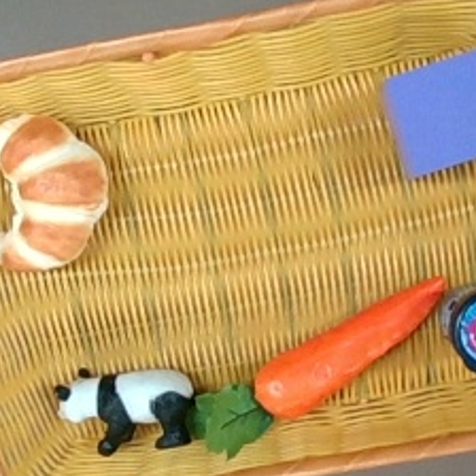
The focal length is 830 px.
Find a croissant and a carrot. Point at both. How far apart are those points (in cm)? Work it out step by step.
Croissant: at (47, 190), depth ≈ 50.0 cm
Carrot: at (347, 349), depth ≈ 52.9 cm
Gap across the image ≈ 20.7 cm
Depth gap = 52.9 − 50.0 = 2.9 cm
Total distance = √(gap across the image² + depth gap²) = √(20.7² + 2.9²) = 20.9 cm
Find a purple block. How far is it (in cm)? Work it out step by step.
Position in the image: (445, 113)
Edges: (429, 64), (461, 163)
Span in the image = √((461 − 429)² + (163 − 64)²) = 104 px
True span ≈ 6.1 cm
Distance = focal length × true span / span in the image = 830 × 6.1 / 104 = 48.7 cm
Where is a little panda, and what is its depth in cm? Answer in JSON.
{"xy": [124, 402], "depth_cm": 52.8}
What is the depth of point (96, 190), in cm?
51.3
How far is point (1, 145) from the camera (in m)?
0.508
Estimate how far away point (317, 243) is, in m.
0.552
